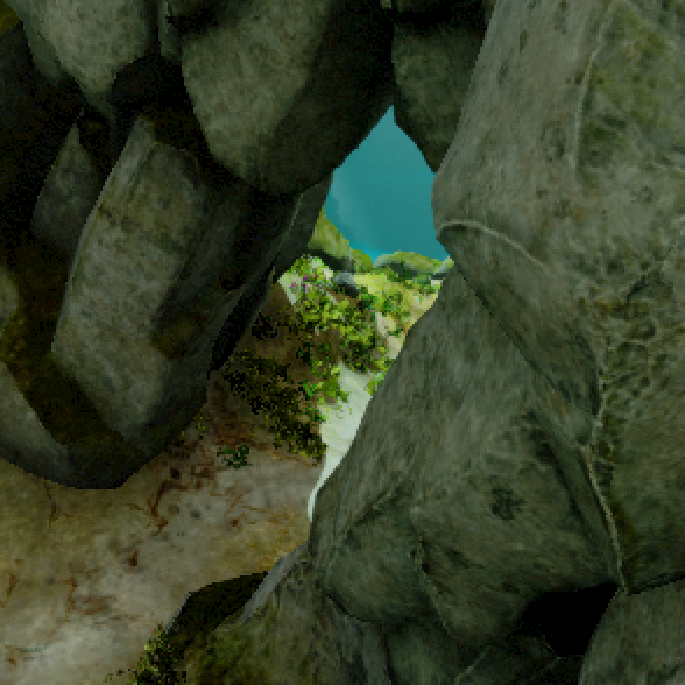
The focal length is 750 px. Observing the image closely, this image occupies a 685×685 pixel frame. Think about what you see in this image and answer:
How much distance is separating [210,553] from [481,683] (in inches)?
326

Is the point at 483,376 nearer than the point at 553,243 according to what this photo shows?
No

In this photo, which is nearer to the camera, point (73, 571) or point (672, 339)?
point (672, 339)

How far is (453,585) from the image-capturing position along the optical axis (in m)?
5.25

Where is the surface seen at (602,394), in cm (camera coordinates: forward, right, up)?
(318, 107, -18)

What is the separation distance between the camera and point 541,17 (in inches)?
125

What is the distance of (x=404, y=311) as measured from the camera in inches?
944

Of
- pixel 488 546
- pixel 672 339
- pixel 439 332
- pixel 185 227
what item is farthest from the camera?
pixel 185 227

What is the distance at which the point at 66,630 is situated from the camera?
1226 centimetres

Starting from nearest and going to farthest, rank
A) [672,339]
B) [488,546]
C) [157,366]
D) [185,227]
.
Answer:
1. [672,339]
2. [488,546]
3. [185,227]
4. [157,366]

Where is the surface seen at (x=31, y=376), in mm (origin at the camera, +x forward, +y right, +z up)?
(13336, -5397, -456)

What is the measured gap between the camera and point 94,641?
39.5 feet

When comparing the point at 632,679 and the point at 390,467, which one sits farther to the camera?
the point at 390,467

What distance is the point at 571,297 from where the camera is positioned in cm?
301

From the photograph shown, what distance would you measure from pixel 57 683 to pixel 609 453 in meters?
10.2

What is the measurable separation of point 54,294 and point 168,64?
5322mm

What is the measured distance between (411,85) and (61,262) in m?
9.56

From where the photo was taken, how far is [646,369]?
3.11 m

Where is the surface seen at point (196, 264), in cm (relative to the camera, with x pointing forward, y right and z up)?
(1192, -233, 133)

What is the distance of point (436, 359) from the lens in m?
5.25

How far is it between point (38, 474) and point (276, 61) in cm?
929

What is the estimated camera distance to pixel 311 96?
8471 mm

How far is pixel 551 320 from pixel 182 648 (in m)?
7.42
